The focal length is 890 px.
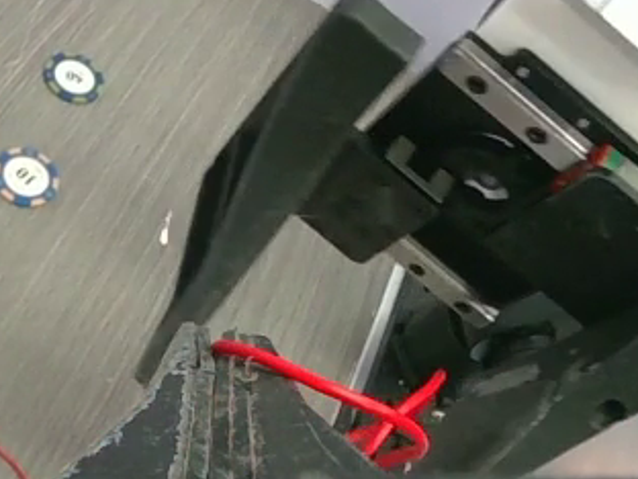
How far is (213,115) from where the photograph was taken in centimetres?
62.3

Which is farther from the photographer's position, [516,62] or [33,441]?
[33,441]

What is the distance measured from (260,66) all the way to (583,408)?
0.481 metres

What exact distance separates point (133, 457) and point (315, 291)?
508 millimetres

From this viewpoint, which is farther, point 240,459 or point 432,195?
point 432,195

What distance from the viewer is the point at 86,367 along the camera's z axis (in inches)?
19.06

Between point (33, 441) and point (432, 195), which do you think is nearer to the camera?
point (432, 195)

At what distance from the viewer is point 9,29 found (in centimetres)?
56.5

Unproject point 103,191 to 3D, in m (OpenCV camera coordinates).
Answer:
(-0.136, -0.030, 0.545)

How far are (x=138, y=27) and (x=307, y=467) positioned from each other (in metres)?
0.581

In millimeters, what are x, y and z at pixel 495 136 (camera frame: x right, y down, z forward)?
(46, -27, 239)

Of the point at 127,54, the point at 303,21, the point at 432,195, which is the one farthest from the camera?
the point at 303,21

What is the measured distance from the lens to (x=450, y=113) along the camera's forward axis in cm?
23.9

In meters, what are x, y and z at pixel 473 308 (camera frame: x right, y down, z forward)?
(0.049, 0.022, 0.289)

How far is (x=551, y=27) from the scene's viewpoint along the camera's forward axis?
0.204 metres

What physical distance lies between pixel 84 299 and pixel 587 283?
335mm

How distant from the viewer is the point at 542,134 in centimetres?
22.3

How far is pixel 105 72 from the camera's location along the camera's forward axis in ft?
1.932

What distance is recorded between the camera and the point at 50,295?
49.3 cm

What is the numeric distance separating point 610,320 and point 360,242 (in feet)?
0.258

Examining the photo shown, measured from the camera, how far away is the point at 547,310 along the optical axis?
10.46 inches

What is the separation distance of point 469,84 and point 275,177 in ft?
0.176

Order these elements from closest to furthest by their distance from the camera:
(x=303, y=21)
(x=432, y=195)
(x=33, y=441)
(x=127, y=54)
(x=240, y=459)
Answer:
(x=240, y=459)
(x=432, y=195)
(x=33, y=441)
(x=127, y=54)
(x=303, y=21)
